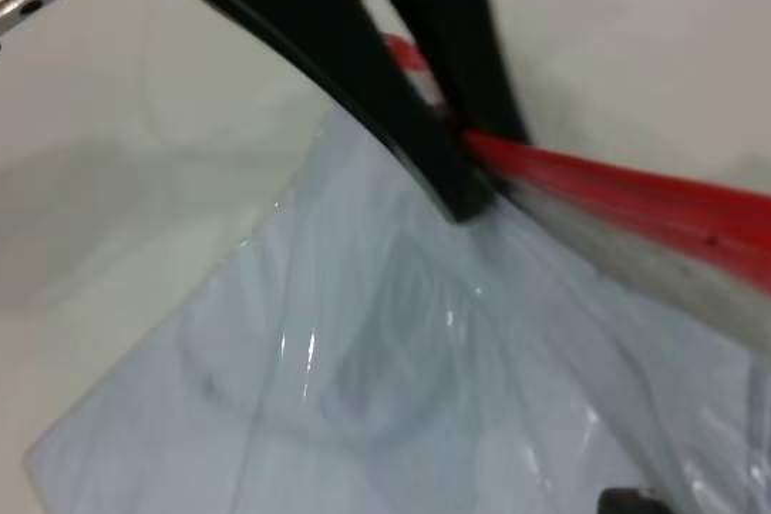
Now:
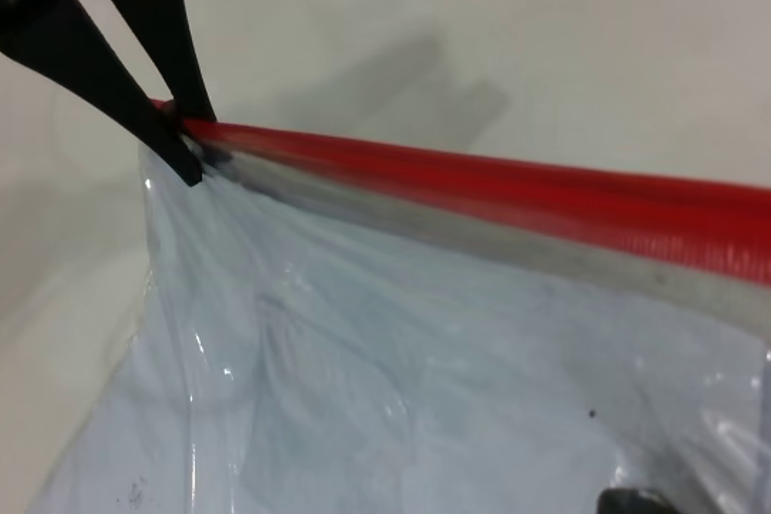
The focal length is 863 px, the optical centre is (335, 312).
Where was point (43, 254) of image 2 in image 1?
[105, 222]
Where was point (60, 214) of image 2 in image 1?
[126, 184]
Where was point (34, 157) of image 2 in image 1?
[104, 122]
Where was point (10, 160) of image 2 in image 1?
[79, 123]
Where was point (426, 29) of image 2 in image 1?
[528, 36]
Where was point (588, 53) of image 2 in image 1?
[703, 81]
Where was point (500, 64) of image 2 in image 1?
[606, 82]
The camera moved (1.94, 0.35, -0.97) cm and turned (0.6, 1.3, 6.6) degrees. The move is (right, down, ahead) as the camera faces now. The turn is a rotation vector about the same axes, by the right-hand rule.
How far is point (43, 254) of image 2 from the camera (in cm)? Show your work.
Same point in image 1: (105, 222)
Lens distortion: small
With the camera's turn undone = (105, 222) rotated by (-0.6, -1.3, -6.6) degrees = (76, 259)
Disparity in x = 76 - 43 = 33 px
Pixels from centre = 76 - 335 = -259 px
Depth = (focal length * move right - pixels from centre * move ahead) / disparity = (863 * 1.94 - (-259) * (-0.97)) / 33 = (1674.22 - 251.23) / 33 = 1422.99 / 33 = 43.1 cm
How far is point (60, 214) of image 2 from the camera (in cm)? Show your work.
Same point in image 1: (126, 184)
Lens distortion: small
With the camera's turn undone = (126, 184) rotated by (-0.6, -1.3, -6.6) degrees = (93, 219)
Disparity in x = 93 - 60 = 33 px
Pixels from centre = 93 - 335 = -242 px
Depth = (focal length * move right - pixels from centre * move ahead) / disparity = (863 * 1.94 - (-242) * (-0.97)) / 33 = (1674.22 - 234.74) / 33 = 1439.48 / 33 = 43.6 cm
